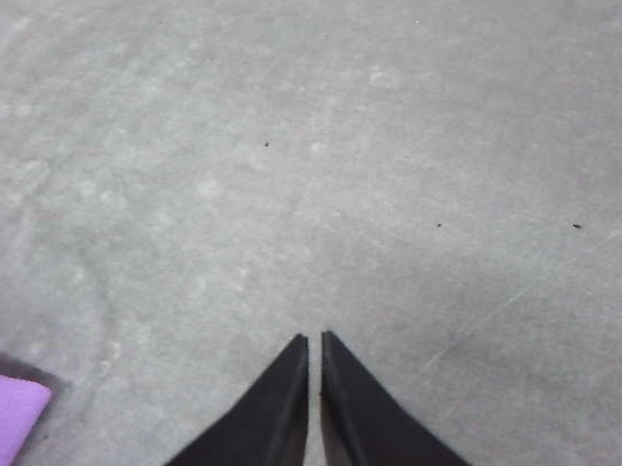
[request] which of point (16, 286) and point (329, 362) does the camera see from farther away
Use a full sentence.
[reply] Between point (16, 286) and point (329, 362), the more distant from the lens is point (16, 286).
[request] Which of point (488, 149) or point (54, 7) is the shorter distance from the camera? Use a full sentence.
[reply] The nearer to the camera, of point (488, 149) and point (54, 7), is point (488, 149).
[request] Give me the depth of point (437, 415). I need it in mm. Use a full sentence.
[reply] Point (437, 415) is at a depth of 283 mm.
